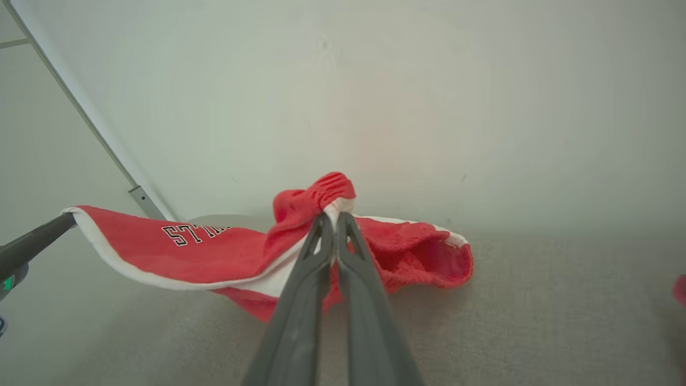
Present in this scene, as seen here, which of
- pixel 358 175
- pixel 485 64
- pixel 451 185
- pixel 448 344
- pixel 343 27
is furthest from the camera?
pixel 358 175

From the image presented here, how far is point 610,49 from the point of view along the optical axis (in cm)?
25.2

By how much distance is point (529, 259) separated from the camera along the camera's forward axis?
10.04 inches

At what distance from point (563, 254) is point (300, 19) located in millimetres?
429

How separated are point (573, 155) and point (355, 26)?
12.96 inches

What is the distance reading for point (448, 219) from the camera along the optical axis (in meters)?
0.459

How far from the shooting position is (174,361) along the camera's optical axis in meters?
0.258

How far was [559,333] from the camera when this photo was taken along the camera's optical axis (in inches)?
7.37

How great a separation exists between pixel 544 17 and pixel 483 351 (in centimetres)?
33.1

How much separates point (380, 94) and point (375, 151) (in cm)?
9.7

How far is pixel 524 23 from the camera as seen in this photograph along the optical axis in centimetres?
27.5

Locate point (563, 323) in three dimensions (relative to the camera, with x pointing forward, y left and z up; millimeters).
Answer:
(193, -169, -100)

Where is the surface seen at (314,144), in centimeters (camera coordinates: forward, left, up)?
(49.0, 5.1, 9.0)

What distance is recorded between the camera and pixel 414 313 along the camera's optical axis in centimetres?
23.3

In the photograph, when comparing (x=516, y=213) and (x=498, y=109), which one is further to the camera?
(x=516, y=213)

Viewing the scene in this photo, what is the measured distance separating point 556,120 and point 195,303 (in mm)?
497

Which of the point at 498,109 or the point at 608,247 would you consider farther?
the point at 498,109

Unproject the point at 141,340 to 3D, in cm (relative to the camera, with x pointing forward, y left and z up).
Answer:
(29.9, 23.7, -17.5)

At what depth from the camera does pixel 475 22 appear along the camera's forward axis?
29.5 centimetres

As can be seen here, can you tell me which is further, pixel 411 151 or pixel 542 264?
pixel 411 151

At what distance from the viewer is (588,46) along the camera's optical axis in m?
0.260

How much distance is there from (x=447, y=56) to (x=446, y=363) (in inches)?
13.12

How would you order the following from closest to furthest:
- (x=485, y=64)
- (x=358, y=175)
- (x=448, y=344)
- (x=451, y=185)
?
(x=448, y=344)
(x=485, y=64)
(x=451, y=185)
(x=358, y=175)
